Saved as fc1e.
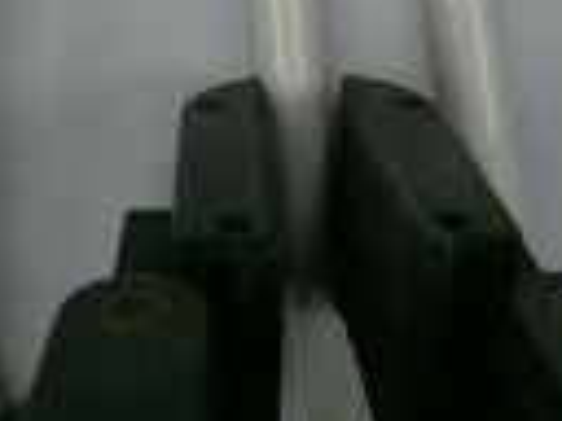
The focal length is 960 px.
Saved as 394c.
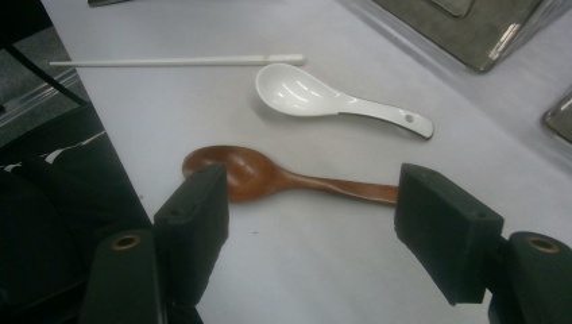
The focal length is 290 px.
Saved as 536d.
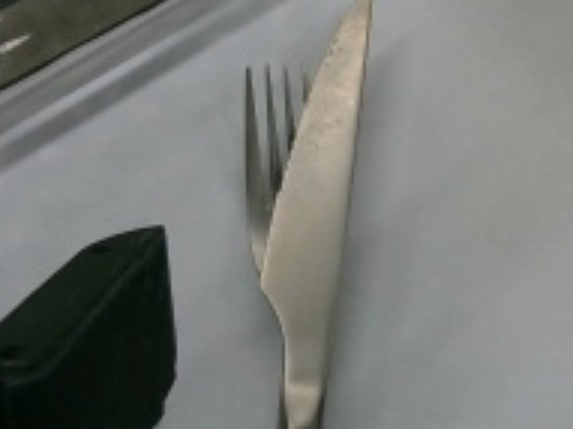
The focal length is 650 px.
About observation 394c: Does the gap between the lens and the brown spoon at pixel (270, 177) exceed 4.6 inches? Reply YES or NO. YES
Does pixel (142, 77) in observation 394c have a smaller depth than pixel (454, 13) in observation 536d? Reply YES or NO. NO
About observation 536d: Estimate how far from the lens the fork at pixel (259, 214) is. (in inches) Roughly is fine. 8
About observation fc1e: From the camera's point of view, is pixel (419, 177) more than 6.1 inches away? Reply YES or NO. NO
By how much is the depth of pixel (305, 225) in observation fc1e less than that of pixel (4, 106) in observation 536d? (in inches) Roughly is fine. 5
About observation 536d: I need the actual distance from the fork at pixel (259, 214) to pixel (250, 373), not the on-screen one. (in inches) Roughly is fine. 2
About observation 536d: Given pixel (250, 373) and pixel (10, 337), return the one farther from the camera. pixel (250, 373)
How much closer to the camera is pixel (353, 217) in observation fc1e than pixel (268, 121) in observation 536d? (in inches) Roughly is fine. 5
